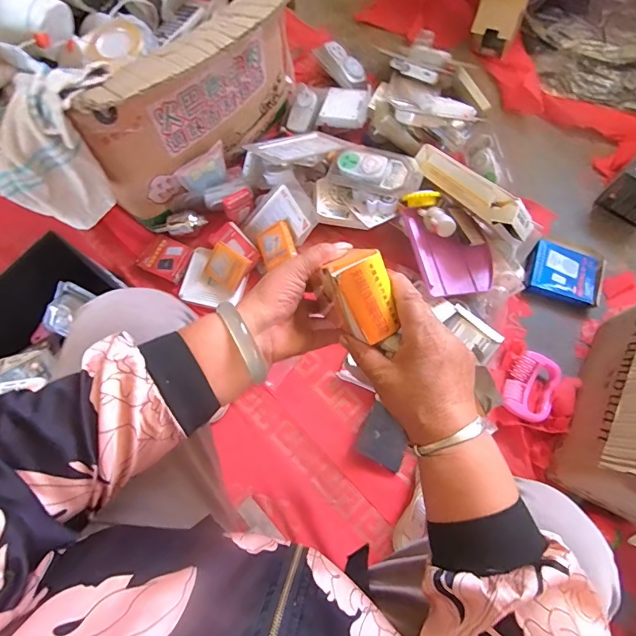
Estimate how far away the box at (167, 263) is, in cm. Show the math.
Opposite edges: (140, 254), (184, 273)
Physical span ~ 10.3 cm
Span in pixels = sqrt((184 - 140)**2 + (273 - 254)**2) = 48 px
Focal length ~ 410 px
Depth = focal length * physical span / span in pixels = 410 * 10.3 / 48 = 88.0 cm
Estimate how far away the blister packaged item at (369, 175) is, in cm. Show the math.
Opposite edges: (328, 157), (422, 178)
Physical span ~ 20.4 cm
Span in pixels = sqrt((422 - 328)**2 + (178 - 157)**2) = 96 px
Depth = focal length * physical span / span in pixels = 410 * 20.4 / 96 = 87.1 cm
